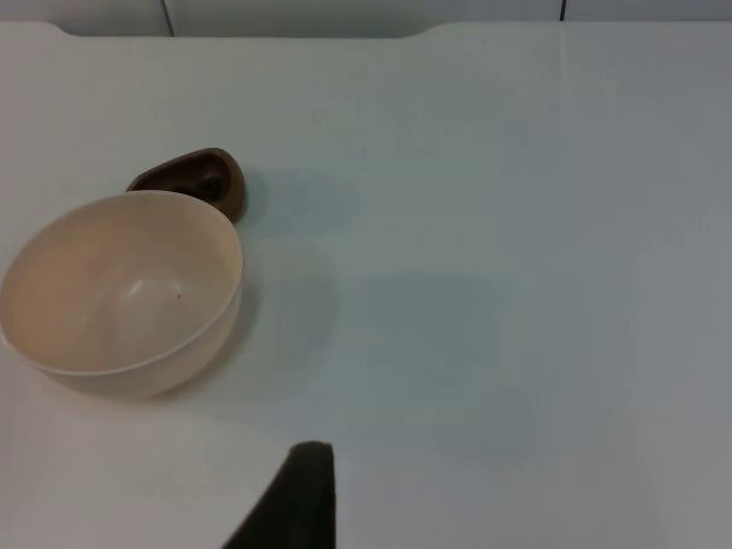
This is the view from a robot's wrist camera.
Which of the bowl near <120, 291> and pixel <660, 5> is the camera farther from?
pixel <660, 5>
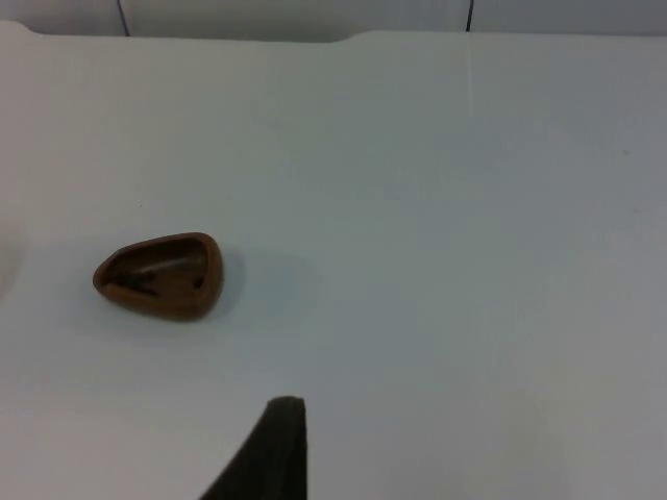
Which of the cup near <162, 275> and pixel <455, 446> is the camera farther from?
the cup near <162, 275>
